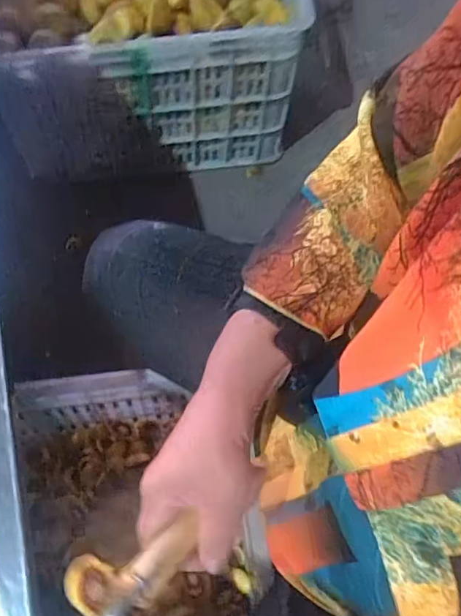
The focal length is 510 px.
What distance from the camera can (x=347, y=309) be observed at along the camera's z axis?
0.341 meters

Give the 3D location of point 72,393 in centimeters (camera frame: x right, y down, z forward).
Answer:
(-18.9, 10.4, 58.1)

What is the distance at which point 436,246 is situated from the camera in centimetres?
26.1

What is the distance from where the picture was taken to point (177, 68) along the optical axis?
0.856 m

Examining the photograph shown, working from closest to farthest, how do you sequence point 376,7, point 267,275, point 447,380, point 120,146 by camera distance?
point 447,380 → point 267,275 → point 120,146 → point 376,7

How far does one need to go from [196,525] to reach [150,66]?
2.434 ft

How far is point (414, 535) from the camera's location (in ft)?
0.844

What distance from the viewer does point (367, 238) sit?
1.087 ft

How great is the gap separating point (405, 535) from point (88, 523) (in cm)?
47.2

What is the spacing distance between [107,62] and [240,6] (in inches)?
9.25

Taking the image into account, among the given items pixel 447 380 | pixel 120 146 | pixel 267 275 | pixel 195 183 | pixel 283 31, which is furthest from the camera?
pixel 195 183

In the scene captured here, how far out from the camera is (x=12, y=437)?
1.202 feet

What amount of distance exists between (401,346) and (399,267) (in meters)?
0.060

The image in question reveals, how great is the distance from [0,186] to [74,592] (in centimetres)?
91.7

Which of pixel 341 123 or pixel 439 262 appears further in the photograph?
pixel 341 123

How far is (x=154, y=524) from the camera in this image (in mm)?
292

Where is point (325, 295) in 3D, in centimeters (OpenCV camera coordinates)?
(5.6, -0.3, 32.8)

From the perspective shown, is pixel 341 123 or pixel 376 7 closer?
pixel 341 123

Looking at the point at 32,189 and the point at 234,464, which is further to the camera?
the point at 32,189

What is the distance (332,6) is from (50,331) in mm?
920

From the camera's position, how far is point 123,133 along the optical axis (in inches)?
37.51

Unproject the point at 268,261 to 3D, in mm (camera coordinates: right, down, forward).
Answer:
(22, -26, 345)

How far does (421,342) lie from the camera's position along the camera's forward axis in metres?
0.267
